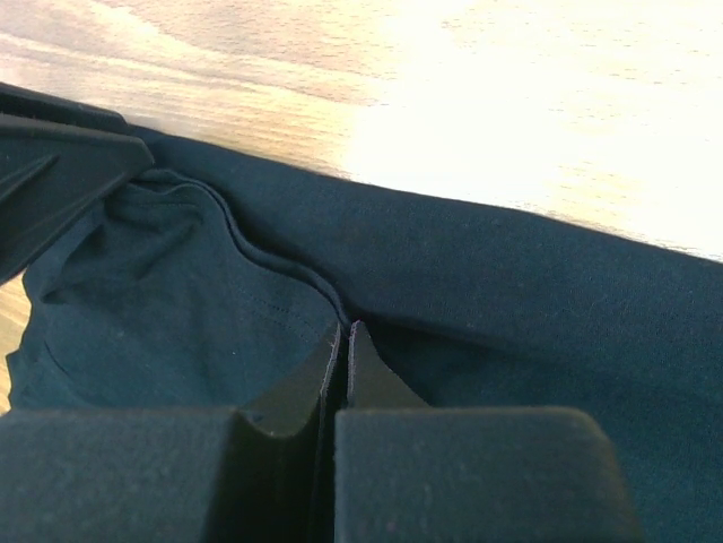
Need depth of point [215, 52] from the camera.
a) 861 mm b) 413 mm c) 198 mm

c

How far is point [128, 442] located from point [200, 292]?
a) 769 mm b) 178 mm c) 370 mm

b

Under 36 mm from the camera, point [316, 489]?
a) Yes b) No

b

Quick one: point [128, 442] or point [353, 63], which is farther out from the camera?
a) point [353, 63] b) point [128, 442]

a

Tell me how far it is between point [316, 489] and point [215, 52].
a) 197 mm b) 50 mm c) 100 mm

a

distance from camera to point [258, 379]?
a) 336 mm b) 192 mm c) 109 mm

b

